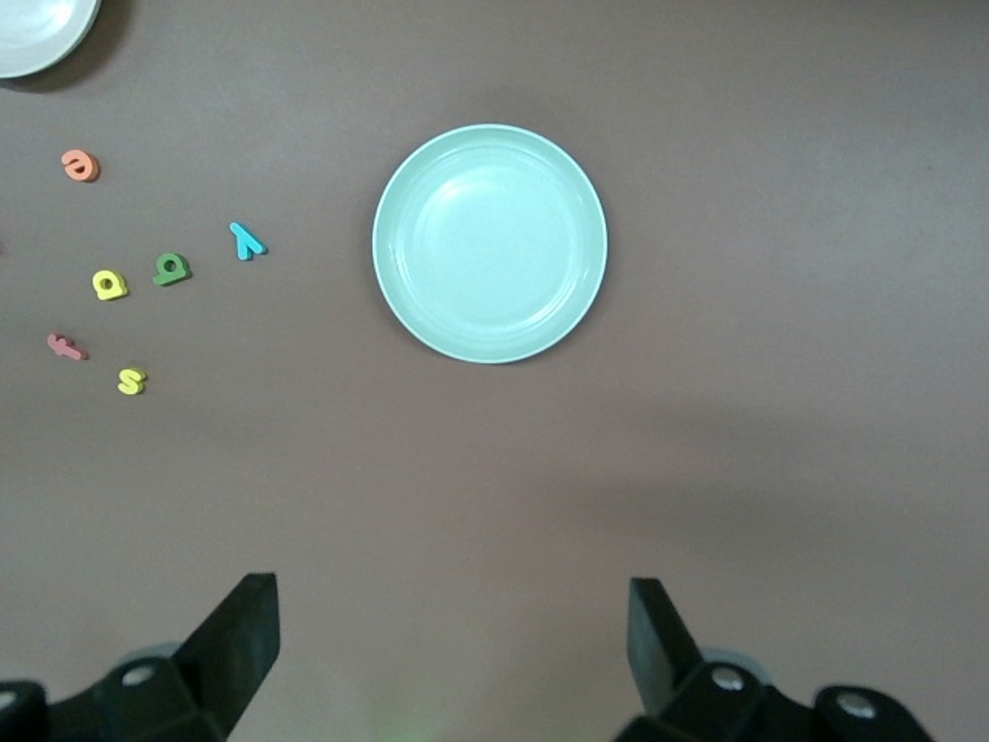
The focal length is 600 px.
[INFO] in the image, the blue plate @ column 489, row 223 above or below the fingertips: above
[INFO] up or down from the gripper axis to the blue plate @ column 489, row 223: up
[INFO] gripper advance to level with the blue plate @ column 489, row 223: 0.376 m
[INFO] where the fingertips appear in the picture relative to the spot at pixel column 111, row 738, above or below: above
